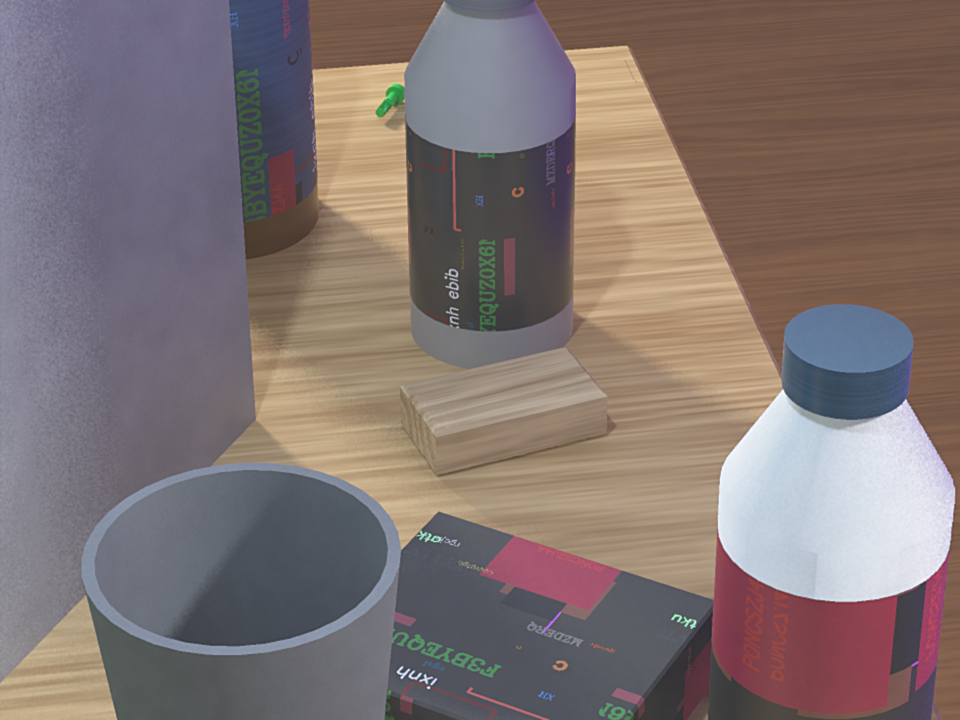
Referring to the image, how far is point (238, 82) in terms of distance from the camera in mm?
886

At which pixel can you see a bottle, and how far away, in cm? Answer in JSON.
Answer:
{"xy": [832, 536], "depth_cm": 61.8}

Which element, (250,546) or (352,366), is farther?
(352,366)

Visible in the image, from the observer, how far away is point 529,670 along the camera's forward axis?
68.8 cm

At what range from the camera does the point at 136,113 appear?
72.8 centimetres

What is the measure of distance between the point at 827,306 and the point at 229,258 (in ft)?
0.756

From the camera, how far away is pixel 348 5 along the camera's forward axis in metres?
2.565

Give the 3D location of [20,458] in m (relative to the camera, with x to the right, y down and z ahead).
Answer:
(-0.124, 0.026, 0.713)

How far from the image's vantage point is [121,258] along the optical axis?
0.738 metres

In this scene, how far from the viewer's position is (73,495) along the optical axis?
744 mm

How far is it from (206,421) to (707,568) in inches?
6.28

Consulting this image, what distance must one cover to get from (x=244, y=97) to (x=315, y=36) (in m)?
1.635

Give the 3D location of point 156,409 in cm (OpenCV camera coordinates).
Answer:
(-9.5, 1.5, 77.7)

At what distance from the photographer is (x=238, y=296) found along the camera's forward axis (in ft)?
2.652

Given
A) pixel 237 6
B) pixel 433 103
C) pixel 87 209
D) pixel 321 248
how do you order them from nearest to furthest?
pixel 87 209
pixel 433 103
pixel 237 6
pixel 321 248

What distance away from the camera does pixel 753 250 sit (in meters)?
2.165

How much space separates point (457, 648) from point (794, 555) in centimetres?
11.3

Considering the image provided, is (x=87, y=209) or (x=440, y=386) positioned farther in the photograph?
(x=440, y=386)
